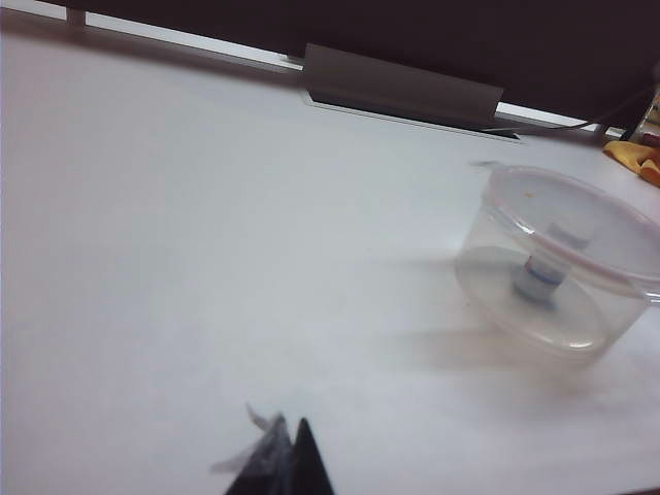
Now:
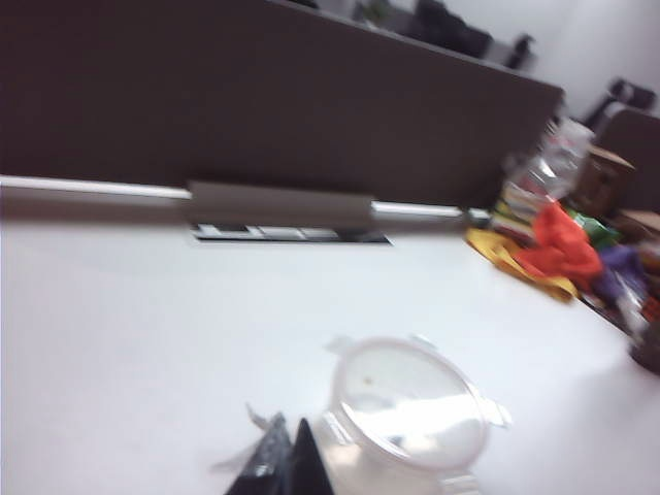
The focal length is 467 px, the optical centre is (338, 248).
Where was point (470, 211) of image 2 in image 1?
[608, 127]
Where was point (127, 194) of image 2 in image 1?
[242, 58]
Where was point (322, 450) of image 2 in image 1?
[462, 278]
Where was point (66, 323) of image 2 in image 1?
[186, 131]
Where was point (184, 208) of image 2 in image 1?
[297, 77]
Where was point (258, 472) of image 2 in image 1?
on the gripper
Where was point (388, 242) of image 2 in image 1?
[517, 138]
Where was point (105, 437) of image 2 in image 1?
[227, 218]
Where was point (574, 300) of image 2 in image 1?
out of view
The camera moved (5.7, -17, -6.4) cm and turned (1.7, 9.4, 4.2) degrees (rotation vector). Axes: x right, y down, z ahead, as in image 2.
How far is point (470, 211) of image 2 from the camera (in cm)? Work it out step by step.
In image 1: (608, 127)
Lens distortion: small
Corrected for the turn = (608, 127) rotated by (-1.7, -9.4, -4.2) degrees = (504, 135)
Shift in y = 135 - 211 = -76 px
Pixels from centre = 135 - 248 = -113 px
Depth = (focal length * move down - pixels from centre * move ahead) / shift = (467 * (-17) - (-113) * (-6.4)) / (-76) = (-7939 - 723.2) / (-76) = -8662.2 / (-76) = 114.0 cm
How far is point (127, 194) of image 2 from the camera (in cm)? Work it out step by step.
In image 1: (242, 58)
Lens distortion: small
Corrected for the turn = (242, 58) rotated by (-1.7, -9.4, -4.2) degrees = (146, 75)
Shift in y = 75 - 194 = -119 px
Pixels from centre = 75 - 248 = -173 px
Depth = (focal length * move down - pixels from centre * move ahead) / shift = (467 * (-17) - (-173) * (-6.4)) / (-119) = (-7939 - 1107.2) / (-119) = -9046.2 / (-119) = 76.0 cm
